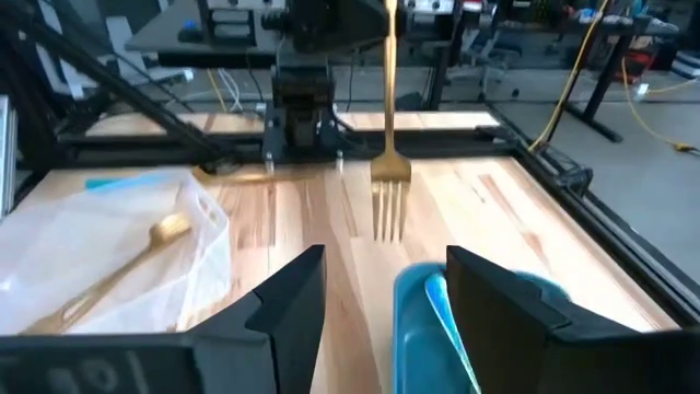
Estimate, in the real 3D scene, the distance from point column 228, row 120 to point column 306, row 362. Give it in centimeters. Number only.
63.2
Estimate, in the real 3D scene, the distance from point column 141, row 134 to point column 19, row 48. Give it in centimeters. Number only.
16.6
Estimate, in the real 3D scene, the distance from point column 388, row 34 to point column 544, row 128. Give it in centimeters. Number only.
292.2
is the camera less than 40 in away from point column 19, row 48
yes
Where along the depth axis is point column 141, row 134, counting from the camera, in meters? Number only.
0.551
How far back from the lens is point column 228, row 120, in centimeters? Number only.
64.6
